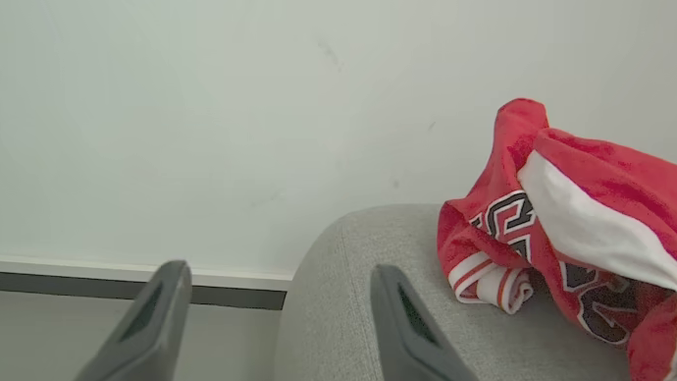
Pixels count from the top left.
is pixel (599, 184) more distant from the lens than pixel (311, 298)
(Y/N)

N

How much distance lies between pixel (522, 137) and pixel (311, 298), point to point? Roughly is fine. Don't use digits.

eight inches

Check if pixel (112, 93) is closer to camera than pixel (522, 137). (Y/N)

N

Has pixel (103, 31) got more than 50 inches of space between it and the camera? (Y/N)

N

Tell me the distance between pixel (112, 93) and pixel (103, 31). Roughly is fine. Don't use digits.

three inches

Report the point-to-point distance between pixel (264, 278) and pixel (599, 184). Roughly is fine. Don't use digits.

twenty-three inches

